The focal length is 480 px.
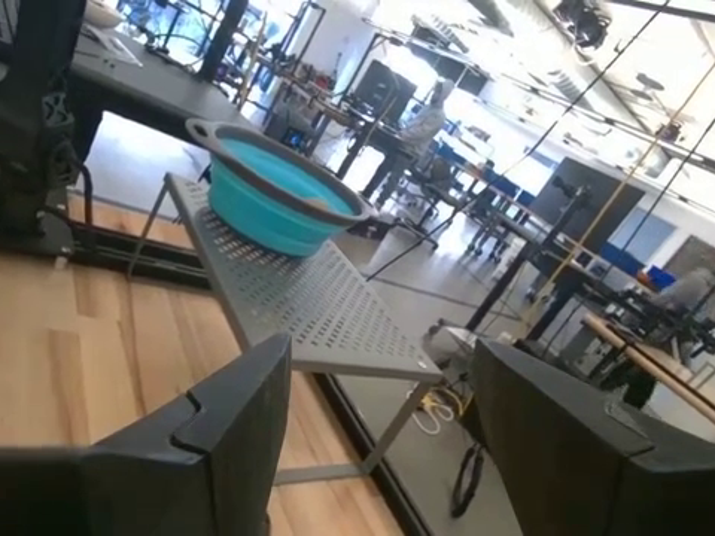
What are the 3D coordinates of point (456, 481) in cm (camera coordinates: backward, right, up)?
(-206.4, 42.5, -91.7)

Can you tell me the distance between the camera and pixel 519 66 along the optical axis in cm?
467.6

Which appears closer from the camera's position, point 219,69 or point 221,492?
point 221,492

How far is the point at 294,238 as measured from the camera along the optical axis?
50.7 cm

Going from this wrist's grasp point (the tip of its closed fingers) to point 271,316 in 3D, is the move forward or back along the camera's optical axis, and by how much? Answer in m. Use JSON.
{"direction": "forward", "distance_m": 0.300}

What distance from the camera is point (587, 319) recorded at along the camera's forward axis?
2607 millimetres

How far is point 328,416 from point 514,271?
10.180 ft

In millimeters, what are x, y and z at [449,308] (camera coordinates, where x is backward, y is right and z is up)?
(-4265, 805, -361)

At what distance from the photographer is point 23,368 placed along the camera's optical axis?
414mm

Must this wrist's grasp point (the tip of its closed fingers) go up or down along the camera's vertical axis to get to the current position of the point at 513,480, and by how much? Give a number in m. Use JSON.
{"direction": "down", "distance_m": 0.019}

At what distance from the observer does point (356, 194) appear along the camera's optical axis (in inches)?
24.47

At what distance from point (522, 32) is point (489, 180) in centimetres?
142.6

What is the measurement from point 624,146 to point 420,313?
2608 millimetres

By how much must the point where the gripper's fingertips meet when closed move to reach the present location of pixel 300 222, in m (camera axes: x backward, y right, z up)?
(-0.379, -0.066, 0.065)

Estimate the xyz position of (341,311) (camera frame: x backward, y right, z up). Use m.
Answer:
(-0.497, -0.016, -0.045)

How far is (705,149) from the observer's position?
4.421 meters

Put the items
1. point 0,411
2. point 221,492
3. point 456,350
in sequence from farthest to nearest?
point 456,350
point 0,411
point 221,492

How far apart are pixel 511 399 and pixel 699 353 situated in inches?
139.23

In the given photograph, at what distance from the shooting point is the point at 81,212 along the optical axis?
69.1 centimetres

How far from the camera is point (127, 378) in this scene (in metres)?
0.470

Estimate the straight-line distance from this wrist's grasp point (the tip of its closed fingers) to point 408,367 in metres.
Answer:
0.375

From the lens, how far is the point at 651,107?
448.3 cm

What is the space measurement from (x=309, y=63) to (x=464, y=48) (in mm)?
1587

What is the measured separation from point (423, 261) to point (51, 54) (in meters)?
4.800

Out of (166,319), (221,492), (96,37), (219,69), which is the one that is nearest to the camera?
(221,492)

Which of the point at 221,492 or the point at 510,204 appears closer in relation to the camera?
the point at 221,492
